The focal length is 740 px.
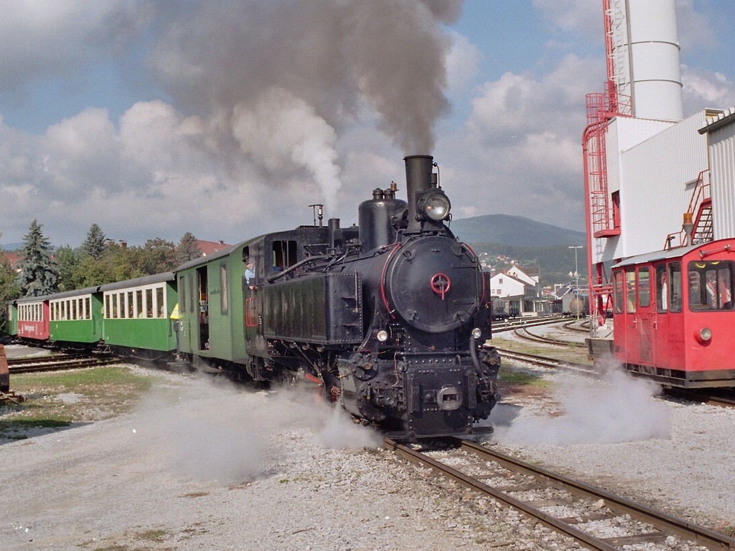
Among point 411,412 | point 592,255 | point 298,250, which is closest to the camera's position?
point 411,412

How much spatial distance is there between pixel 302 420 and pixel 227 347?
461 centimetres

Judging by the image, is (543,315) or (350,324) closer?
(350,324)

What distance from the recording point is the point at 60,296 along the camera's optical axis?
34.1 meters

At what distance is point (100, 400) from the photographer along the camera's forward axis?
15430mm

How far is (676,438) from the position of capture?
900cm

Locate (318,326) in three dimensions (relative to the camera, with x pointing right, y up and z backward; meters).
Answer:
(-0.62, -0.65, -9.48)

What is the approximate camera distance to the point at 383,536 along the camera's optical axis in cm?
555

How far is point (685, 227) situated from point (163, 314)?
46.6 ft

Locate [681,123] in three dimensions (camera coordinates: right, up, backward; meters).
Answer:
(10.58, 5.11, -25.06)

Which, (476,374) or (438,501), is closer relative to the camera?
(438,501)

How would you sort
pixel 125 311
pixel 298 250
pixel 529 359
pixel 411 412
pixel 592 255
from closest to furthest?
pixel 411 412
pixel 298 250
pixel 529 359
pixel 125 311
pixel 592 255

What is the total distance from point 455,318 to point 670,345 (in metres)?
5.05

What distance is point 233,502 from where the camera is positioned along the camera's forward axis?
6.82 m

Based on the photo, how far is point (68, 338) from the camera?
105 feet

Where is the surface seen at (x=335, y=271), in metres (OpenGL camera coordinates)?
(-0.44, 0.05, -10.23)

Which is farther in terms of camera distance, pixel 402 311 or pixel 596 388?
pixel 596 388

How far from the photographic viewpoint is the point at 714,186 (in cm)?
1980

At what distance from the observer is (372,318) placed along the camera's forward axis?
909cm

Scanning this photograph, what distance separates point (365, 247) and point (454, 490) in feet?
14.0

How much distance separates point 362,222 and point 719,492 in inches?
217

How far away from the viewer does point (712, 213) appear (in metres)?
20.1

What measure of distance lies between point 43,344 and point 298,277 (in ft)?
110
